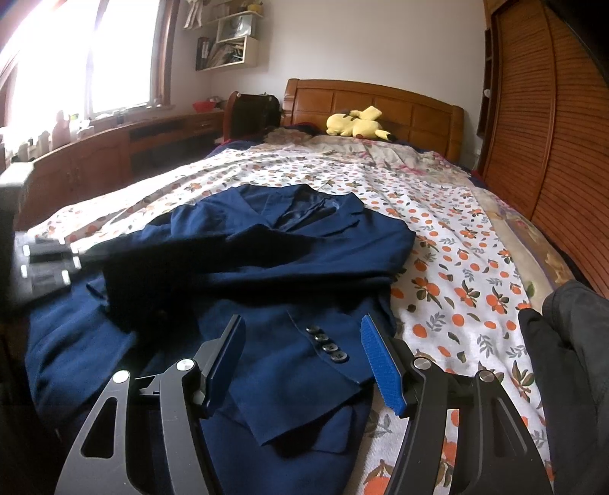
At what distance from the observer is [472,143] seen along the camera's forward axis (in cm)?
142.2

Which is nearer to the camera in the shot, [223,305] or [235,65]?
[223,305]

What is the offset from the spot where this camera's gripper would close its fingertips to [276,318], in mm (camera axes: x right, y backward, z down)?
(-29, -101, 24)

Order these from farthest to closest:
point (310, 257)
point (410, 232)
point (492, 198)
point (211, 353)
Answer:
point (492, 198) > point (410, 232) > point (310, 257) > point (211, 353)

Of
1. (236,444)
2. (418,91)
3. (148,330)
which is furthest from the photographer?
(418,91)

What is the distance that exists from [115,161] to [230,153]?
0.720 metres

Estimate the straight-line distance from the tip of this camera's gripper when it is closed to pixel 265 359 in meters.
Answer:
0.083

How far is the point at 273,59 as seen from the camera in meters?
1.562

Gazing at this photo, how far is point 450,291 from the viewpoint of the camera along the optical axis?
1.036ft

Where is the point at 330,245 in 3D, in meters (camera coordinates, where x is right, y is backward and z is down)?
(0.043, -0.392, -0.022)

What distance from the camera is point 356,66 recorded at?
1.423 metres

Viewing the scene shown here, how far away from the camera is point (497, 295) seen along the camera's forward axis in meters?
0.299

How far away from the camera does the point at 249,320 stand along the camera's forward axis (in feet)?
0.734

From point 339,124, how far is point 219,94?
140.9 centimetres

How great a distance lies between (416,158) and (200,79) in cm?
213.8

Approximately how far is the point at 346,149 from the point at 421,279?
1252 mm

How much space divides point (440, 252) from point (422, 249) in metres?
0.042

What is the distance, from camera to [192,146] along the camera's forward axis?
4.832ft

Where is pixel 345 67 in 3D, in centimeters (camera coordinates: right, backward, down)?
(34.6, -145.9, -161.9)

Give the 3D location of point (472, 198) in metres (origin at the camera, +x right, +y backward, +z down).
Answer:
(0.598, -0.657, -0.217)

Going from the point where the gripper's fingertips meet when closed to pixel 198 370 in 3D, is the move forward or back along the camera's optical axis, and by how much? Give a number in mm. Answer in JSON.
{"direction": "back", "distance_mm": 58}

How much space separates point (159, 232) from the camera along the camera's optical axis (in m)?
0.377

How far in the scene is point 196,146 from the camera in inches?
59.38

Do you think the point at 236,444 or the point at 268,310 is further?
the point at 268,310

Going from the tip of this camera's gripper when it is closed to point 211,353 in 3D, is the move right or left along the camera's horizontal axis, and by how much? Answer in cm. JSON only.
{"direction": "left", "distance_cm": 3.8}

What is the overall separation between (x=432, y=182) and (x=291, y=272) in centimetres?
92.0
